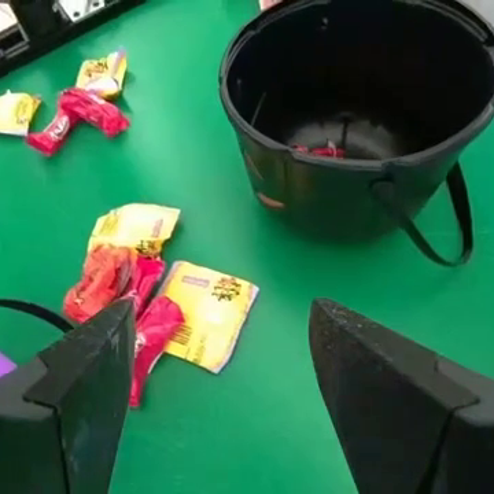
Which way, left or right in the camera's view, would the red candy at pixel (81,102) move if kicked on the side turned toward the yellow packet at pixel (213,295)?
left
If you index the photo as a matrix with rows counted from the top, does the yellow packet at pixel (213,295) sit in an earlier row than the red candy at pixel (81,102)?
no
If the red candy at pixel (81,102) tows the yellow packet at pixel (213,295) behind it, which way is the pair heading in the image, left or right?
left
